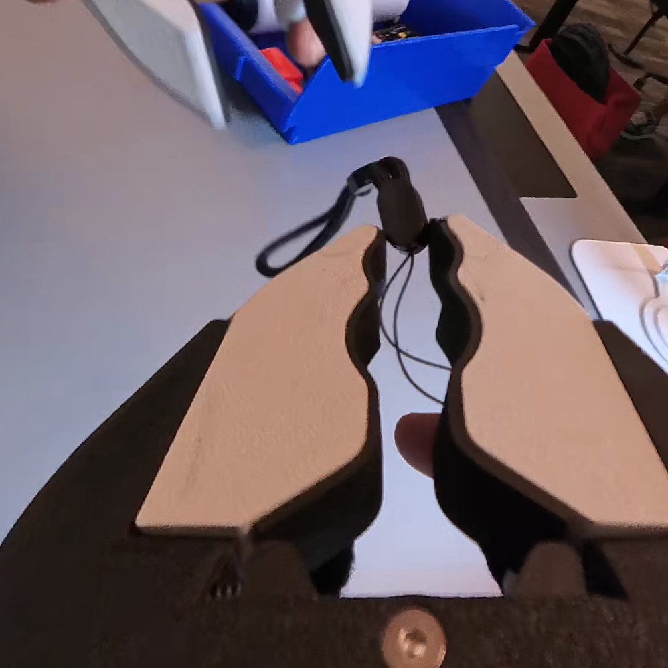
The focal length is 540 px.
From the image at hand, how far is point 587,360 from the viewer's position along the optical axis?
0.268 feet

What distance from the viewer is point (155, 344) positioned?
325 mm

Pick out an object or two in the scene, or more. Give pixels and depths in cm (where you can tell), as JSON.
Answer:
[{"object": "cord", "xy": [401, 203]}, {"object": "blue bin", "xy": [397, 81], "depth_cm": 43.8}]

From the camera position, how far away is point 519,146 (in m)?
0.55

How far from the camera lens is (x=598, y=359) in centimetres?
8.2

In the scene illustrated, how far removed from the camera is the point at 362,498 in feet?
0.25

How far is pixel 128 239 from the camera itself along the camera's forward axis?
13.91 inches

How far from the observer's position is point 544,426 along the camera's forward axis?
0.241 feet

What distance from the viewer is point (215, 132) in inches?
16.55
